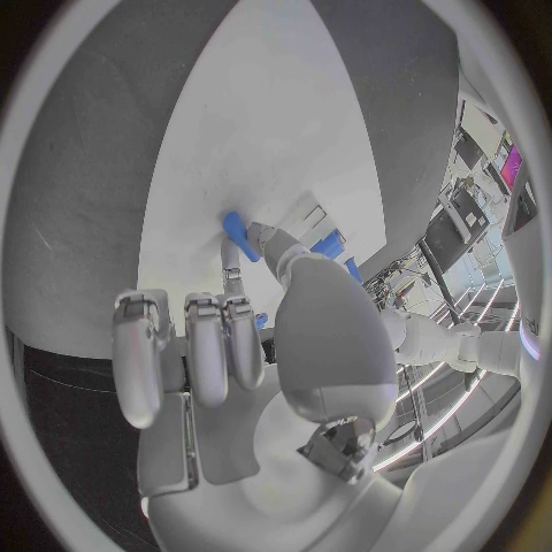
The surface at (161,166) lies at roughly 0.07 m from the camera.
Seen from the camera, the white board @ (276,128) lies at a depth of 0.08 m.
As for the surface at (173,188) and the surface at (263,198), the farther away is the surface at (263,198).
